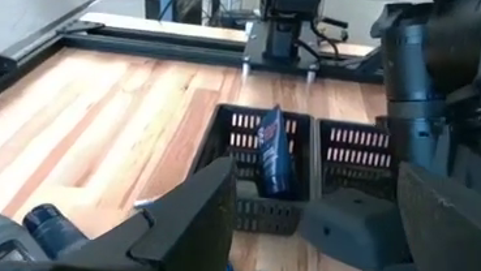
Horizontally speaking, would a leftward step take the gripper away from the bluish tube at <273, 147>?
No
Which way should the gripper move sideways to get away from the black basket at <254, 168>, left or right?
right
